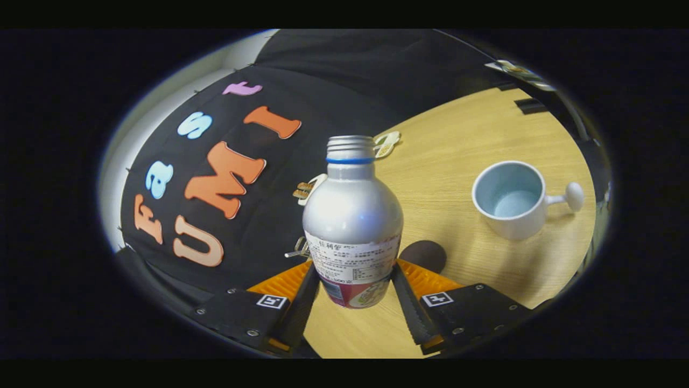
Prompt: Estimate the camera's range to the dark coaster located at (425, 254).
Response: approximately 9 in

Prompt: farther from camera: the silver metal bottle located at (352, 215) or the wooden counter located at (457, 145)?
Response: the wooden counter

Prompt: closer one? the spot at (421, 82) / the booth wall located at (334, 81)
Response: the spot at (421, 82)

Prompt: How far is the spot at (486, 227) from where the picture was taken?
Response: approximately 7 in

